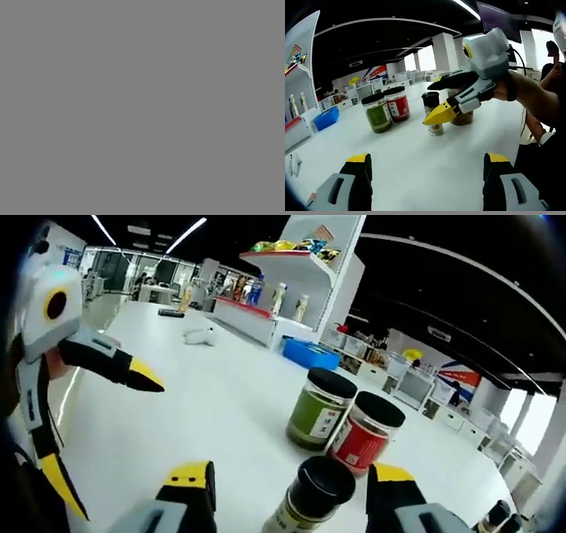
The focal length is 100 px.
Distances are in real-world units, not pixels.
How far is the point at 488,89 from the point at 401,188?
0.702 feet

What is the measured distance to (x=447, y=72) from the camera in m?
3.910

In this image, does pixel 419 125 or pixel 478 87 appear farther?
pixel 419 125

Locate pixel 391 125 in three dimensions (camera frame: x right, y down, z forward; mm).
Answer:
(-122, 70, 345)

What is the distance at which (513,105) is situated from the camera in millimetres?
308

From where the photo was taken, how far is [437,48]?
4.142 meters

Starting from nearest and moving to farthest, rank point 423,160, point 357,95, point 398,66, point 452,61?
point 423,160 → point 357,95 → point 452,61 → point 398,66

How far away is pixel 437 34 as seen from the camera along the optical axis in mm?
3951

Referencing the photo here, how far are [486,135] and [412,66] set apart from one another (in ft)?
21.006

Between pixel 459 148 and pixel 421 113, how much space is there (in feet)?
0.778

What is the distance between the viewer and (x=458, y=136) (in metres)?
0.237

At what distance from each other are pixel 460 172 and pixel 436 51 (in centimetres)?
489.0

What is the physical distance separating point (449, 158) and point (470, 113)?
5.99 inches

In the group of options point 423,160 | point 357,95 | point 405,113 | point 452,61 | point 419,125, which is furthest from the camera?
point 452,61

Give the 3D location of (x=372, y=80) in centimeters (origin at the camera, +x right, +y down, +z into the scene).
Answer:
(-124.4, -58.8, 211.3)

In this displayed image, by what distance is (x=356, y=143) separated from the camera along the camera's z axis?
0.884 feet

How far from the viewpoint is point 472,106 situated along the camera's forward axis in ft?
0.443

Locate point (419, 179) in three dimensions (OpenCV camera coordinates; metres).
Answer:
(-0.012, 0.129, 0.145)

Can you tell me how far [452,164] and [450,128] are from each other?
0.124 metres

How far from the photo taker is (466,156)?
0.173 m

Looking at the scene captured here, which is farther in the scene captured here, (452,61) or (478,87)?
(452,61)

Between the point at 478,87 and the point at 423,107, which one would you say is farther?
the point at 423,107

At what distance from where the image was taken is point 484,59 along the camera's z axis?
12.0 cm
